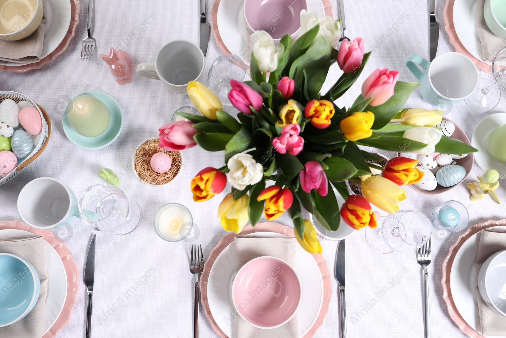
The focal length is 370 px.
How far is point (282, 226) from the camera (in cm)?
69.5
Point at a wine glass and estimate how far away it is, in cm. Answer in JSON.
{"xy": [108, 210], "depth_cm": 67.8}
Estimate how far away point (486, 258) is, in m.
0.674
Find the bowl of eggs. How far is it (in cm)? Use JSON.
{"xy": [442, 164], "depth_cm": 68.2}
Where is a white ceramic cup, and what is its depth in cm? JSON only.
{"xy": [176, 65], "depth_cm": 67.7}
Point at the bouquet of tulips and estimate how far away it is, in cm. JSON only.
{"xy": [308, 135], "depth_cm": 47.5}
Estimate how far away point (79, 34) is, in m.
0.740
